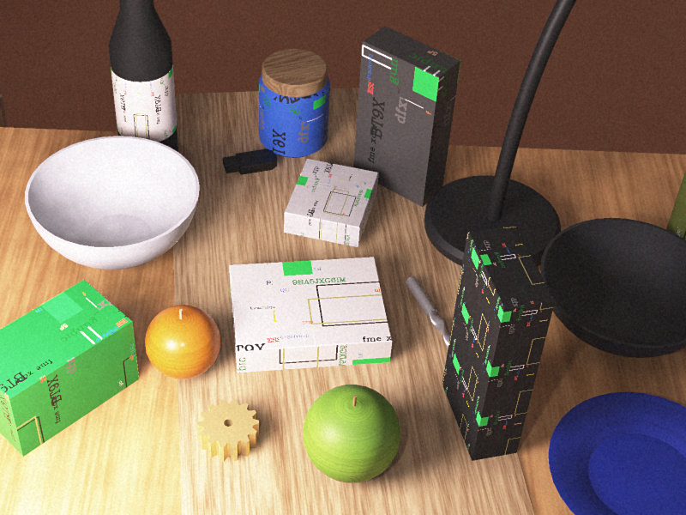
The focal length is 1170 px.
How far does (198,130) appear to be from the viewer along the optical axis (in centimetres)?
125.6

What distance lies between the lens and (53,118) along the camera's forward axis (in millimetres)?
2539

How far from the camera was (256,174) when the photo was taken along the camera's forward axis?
1.21 meters

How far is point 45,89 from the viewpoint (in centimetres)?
261.0

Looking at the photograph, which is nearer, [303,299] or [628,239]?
[303,299]

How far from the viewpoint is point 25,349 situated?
93.0 cm

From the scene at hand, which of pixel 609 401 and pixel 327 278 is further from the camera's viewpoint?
pixel 327 278

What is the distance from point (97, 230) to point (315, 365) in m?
0.27

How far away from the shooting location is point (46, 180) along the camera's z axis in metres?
1.11

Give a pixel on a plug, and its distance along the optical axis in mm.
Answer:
(250, 161), 1206 mm

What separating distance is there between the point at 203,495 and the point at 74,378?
5.52 inches

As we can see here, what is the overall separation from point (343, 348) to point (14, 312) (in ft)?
0.99

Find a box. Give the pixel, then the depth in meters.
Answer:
(496, 341), 0.863 meters

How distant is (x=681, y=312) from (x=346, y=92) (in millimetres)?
454

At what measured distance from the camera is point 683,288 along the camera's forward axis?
1.09 meters

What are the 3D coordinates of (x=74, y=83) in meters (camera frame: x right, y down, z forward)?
(-0.603, -0.390, 2.630)

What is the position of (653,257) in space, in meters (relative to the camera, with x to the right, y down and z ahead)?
(0.296, 0.000, 1.115)

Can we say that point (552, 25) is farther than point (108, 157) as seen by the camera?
No

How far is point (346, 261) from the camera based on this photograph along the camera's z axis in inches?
42.61
